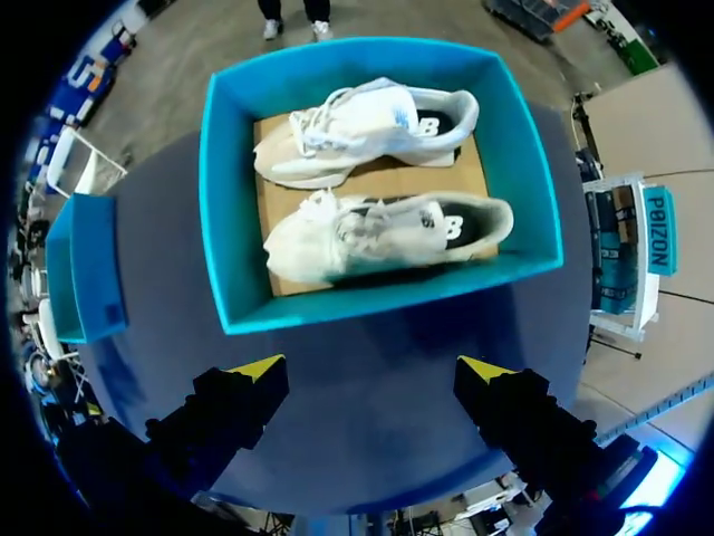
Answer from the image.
proximity winner the point at 505,332 vs the point at 241,294: the point at 241,294
proximity winner the point at 311,403 vs the shoebox at 230,223: the shoebox at 230,223
Euclidean distance the shoebox at 230,223 to the point at 505,332: 44.5 cm
